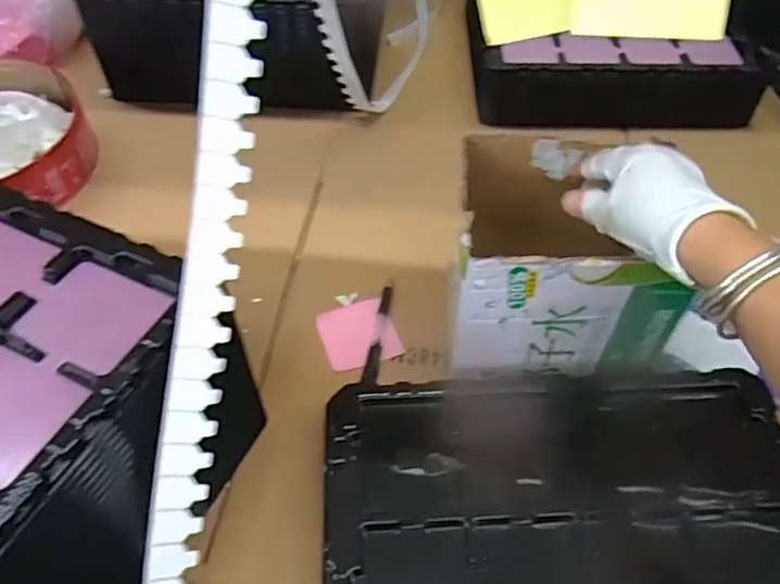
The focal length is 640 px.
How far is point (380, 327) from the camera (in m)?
0.66
